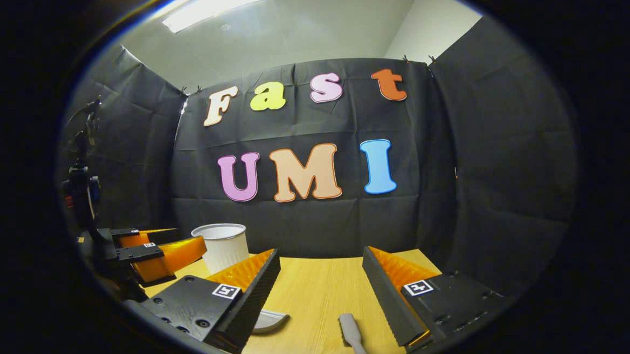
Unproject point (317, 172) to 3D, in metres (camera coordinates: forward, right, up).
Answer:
(0.642, 0.010, 0.019)

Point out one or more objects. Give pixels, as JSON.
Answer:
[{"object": "white ribbed garbage bin", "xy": [222, 244]}, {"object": "grey broom", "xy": [352, 334]}, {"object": "desktop", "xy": [309, 296]}]

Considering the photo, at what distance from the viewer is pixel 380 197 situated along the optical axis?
61.6 centimetres

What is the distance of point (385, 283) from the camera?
75mm

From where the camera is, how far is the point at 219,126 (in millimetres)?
709

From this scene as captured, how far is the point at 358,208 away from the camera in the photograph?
2.031ft

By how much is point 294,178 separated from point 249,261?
1.778 ft

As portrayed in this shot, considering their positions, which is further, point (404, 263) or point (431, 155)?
point (431, 155)

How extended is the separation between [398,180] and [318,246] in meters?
0.421

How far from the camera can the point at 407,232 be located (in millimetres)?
595

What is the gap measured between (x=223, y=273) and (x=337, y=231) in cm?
57.7

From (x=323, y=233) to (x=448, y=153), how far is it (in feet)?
2.194

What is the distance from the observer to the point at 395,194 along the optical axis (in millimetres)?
611

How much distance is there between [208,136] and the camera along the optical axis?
0.709 metres

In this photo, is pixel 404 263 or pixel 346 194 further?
pixel 346 194

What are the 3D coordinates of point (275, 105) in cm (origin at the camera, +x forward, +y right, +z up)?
(69.0, -17.6, 35.3)

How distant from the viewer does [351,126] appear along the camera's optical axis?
645 millimetres
